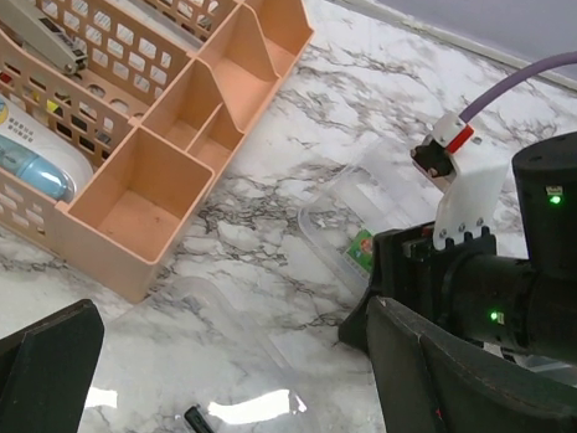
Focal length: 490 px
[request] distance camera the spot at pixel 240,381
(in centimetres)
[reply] 36.6 centimeters.
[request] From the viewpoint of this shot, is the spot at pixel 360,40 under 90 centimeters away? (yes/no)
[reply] Yes.
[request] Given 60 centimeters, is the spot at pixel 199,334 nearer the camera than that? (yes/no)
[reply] Yes.
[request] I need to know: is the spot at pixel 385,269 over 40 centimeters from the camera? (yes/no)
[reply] No.
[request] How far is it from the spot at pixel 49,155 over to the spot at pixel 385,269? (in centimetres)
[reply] 25.7 centimeters.
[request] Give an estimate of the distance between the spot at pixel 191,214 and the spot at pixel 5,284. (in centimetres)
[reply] 14.5 centimeters.
